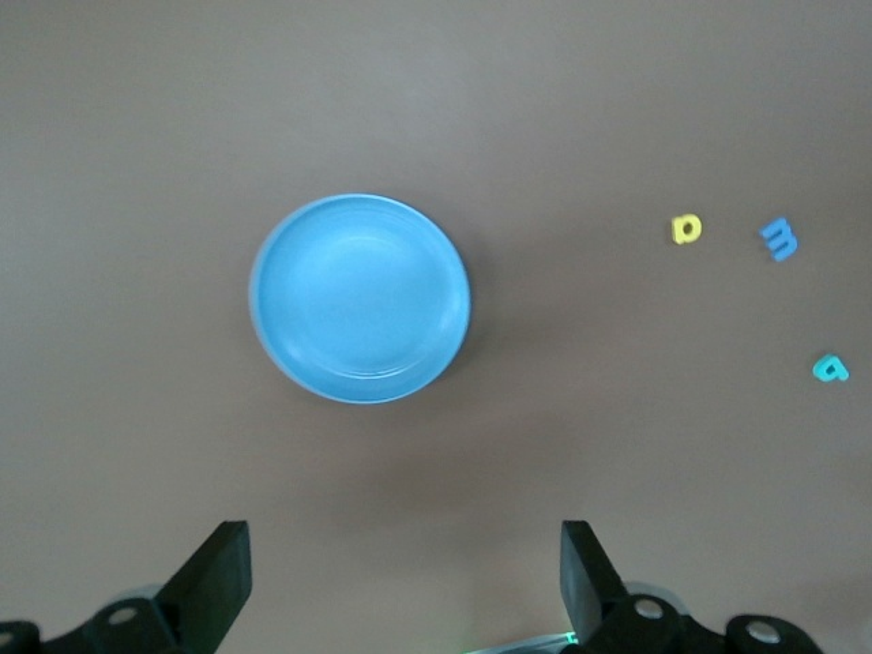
Move the end effector until it points at the blue plate at (359,293) — how far in each direction, sideways and vertical?
(1) left by 6.6 centimetres; up by 7.0 centimetres (2) left by 6.6 centimetres; down by 7.0 centimetres (3) right by 6.6 centimetres; down by 7.0 centimetres (4) right by 6.6 centimetres; up by 7.0 centimetres
Answer:
(1)
Determine the axial distance between the fingertips and the blue plate at (359,293).
(1) 71.9 centimetres (2) 33.7 centimetres
Answer:
(2)
